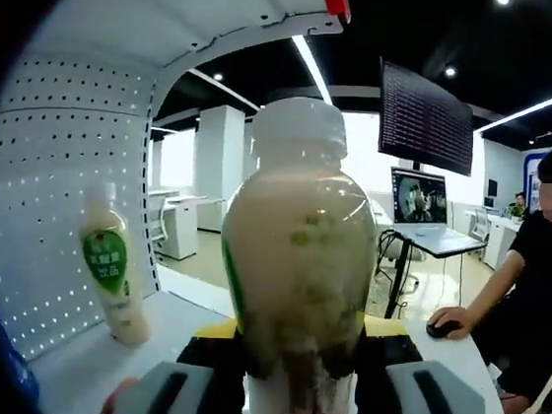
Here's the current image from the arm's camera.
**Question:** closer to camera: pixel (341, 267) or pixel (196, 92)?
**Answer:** Pixel (341, 267).

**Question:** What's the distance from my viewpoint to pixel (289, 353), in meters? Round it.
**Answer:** 0.06 metres.

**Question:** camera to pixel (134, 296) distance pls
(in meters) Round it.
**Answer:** 0.17 metres.

